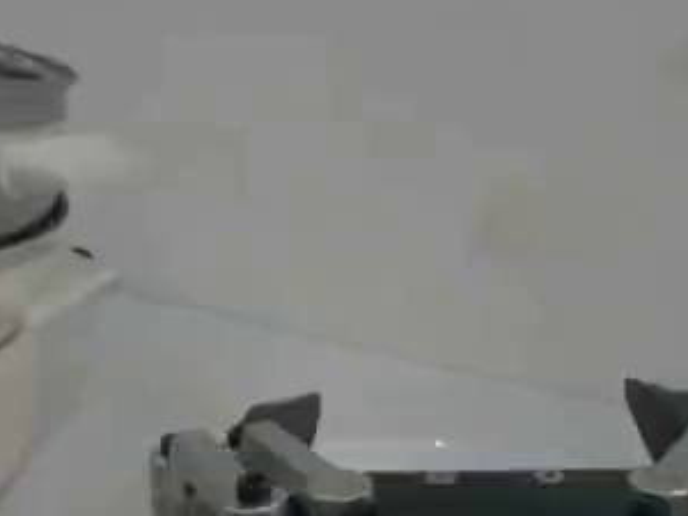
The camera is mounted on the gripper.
Q1. Straight-line distance, pixel (x=276, y=278) to pixel (x=679, y=347) (centimeters)? No need to be exact.
A1. Roughly 37 centimetres.

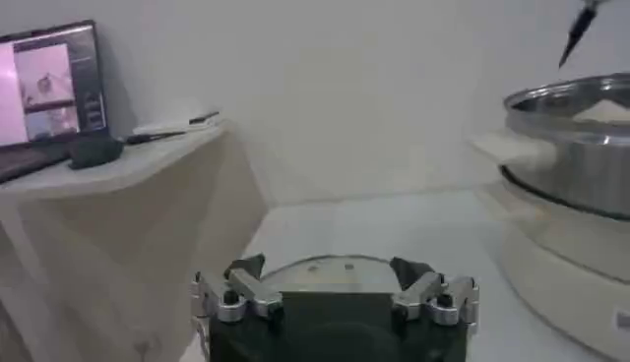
Q2. Straight-line distance, the laptop at pixel (x=50, y=93) to pixel (x=487, y=32) (centimeters)? No need to be exact.
A2. Roughly 88 centimetres.

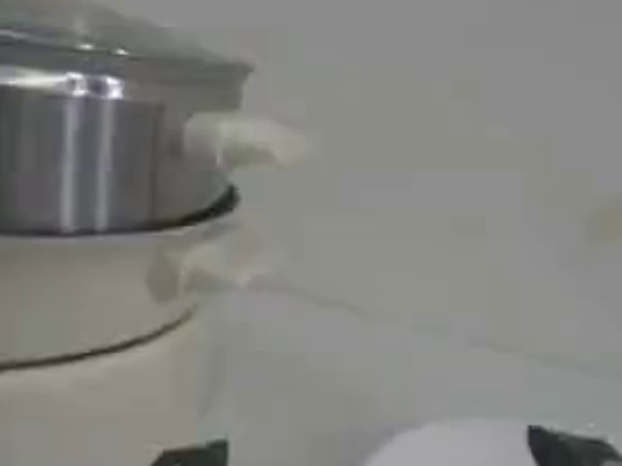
Q3. Straight-line distance, pixel (x=338, y=306) to pixel (x=358, y=301) (centimeters)? No need to be exact.
A3. Roughly 2 centimetres.

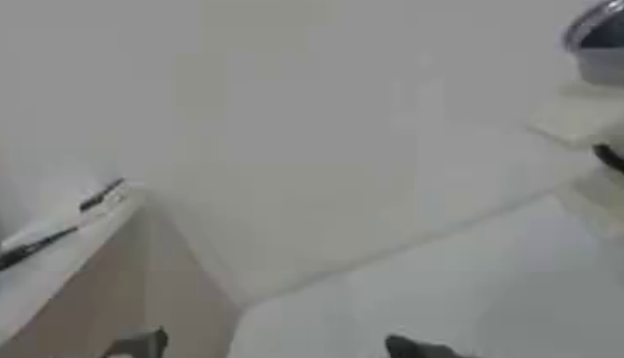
Q4. Straight-line distance, pixel (x=326, y=178) to pixel (x=79, y=302) (centimeters)? No need to be exact.
A4. Roughly 40 centimetres.

